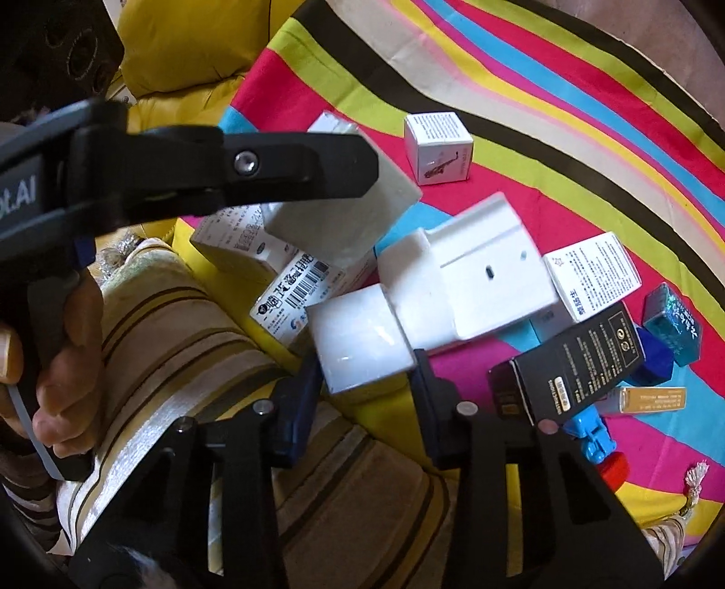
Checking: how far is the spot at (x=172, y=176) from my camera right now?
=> 34 mm
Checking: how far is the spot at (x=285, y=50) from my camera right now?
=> 182 mm
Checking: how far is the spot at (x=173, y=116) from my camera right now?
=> 325 mm
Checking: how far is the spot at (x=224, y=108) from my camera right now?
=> 260 mm
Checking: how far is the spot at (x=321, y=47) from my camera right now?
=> 197 mm
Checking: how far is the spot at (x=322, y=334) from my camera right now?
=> 106 mm
